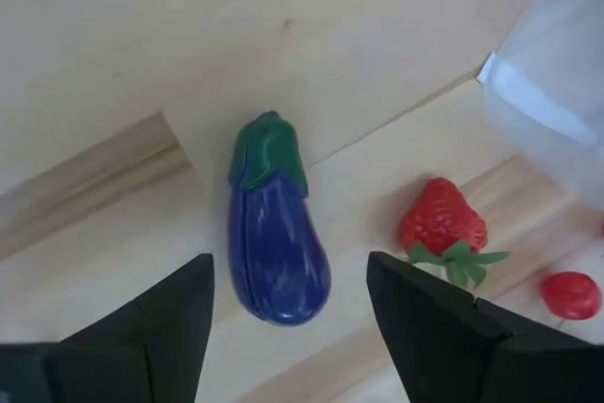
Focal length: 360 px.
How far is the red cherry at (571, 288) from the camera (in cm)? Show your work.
Physical size ≈ 2.5 cm
Endpoints: (571, 272), (571, 319)
Size in the image = 319 − 272 = 47 px
Depth = focal length × physical size ÷ size in the image = 360 × 2.5 ÷ 47 = 19.1 cm
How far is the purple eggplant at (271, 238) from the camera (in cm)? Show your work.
Physical size ≈ 6.8 cm
Endpoints: (244, 128), (293, 325)
Size in the image = √((293 − 244)² + (325 − 128)²) = 203 px
Depth = focal length × physical size ÷ size in the image = 360 × 6.8 ÷ 203 = 12.1 cm
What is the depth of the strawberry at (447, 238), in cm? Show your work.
Physical size ≈ 3.8 cm
Endpoints: (414, 204), (484, 277)
Size in the image = √((484 − 414)² + (277 − 204)²) = 101 px
Depth = focal length × physical size ÷ size in the image = 360 × 3.8 ÷ 101 = 13.5 cm
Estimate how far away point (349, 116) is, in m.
0.137
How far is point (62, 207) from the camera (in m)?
0.121
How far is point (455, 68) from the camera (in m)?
0.142
